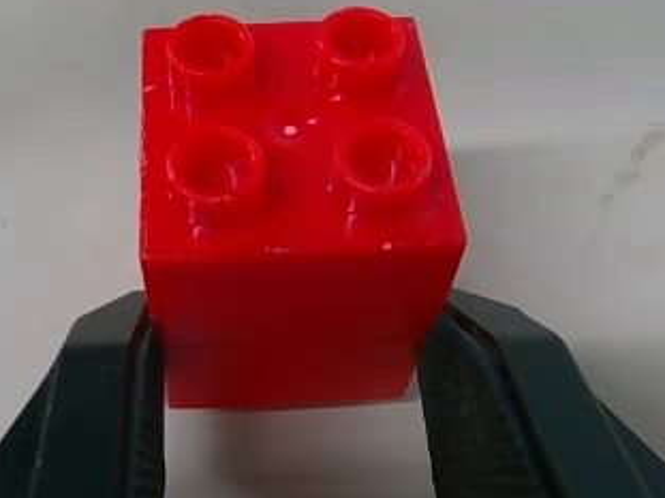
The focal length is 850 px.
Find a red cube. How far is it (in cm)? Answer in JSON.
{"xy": [302, 238], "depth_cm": 7.7}
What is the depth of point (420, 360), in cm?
9.2
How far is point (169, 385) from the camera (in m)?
0.095
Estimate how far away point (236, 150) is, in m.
0.080
